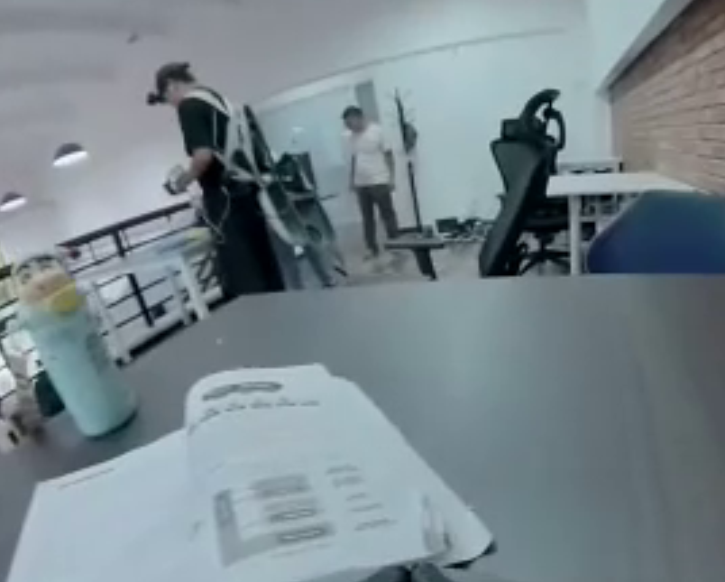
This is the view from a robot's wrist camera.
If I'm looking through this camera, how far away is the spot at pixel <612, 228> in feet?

3

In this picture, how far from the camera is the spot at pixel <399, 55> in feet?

15

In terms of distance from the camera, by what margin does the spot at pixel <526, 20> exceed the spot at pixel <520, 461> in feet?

12

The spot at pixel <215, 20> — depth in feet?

17

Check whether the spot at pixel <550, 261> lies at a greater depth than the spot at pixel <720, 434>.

Yes.

